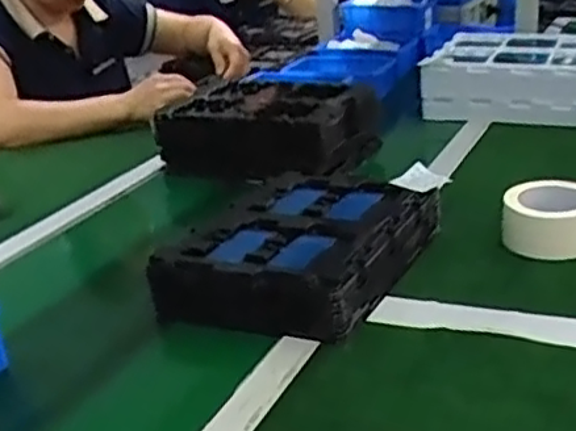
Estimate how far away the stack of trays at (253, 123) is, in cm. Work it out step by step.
Edge pixels: (153, 130), (381, 128)
True size ≈ 36.3 cm
Apparent size = √((381 - 153)² + (130 - 128)²) = 228 px
Focal length ≈ 770 px
Depth = focal length × true size / apparent size = 770 × 36.3 / 228 = 122.6 cm
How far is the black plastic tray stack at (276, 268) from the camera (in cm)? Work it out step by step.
Edge pixels: (158, 317), (439, 193)
True size ≈ 33.6 cm
Apparent size = √((439 - 158)² + (317 - 193)²) = 307 px
Depth = focal length × true size / apparent size = 770 × 33.6 / 307 = 84.3 cm
